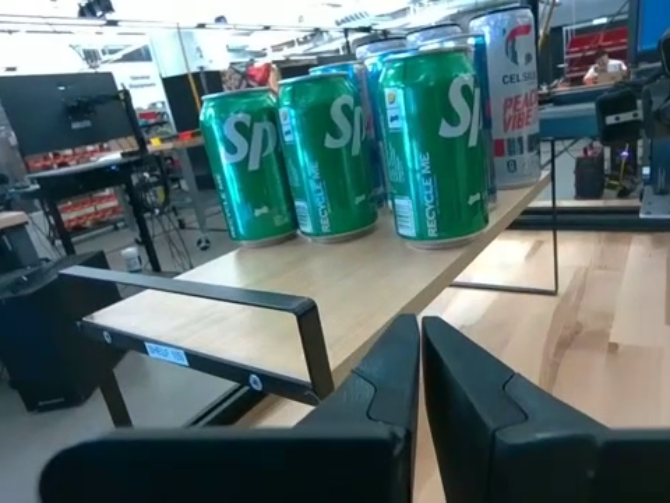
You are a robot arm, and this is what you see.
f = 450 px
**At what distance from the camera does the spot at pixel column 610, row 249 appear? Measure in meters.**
It's 0.590 meters away.

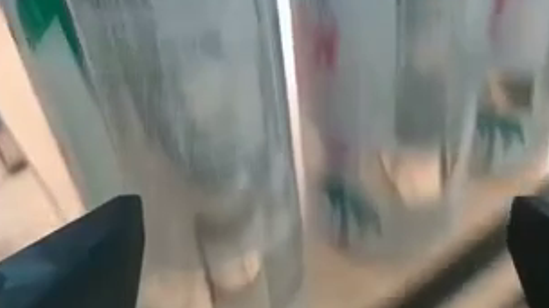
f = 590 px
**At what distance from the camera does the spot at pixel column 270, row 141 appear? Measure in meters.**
It's 0.135 meters away.

